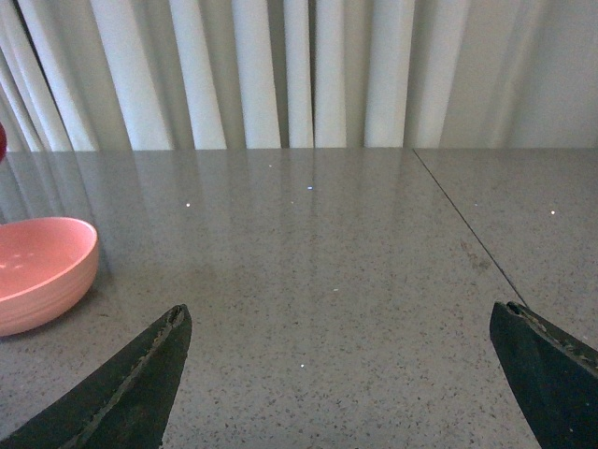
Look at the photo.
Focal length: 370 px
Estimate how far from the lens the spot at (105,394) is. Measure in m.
0.065 metres

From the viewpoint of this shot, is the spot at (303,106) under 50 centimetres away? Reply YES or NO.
NO

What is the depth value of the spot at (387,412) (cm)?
25.3 centimetres

